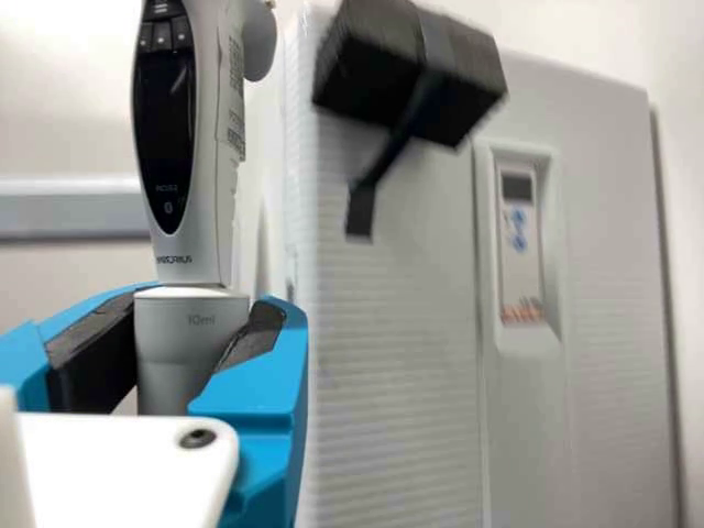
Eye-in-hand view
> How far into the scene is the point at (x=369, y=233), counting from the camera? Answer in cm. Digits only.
30.5
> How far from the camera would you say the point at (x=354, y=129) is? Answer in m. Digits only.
0.305
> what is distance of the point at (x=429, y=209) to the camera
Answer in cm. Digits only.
32.4
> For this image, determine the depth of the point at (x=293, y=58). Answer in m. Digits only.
0.311
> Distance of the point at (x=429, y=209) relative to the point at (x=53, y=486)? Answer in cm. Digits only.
28.9
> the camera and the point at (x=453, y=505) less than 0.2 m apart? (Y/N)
N
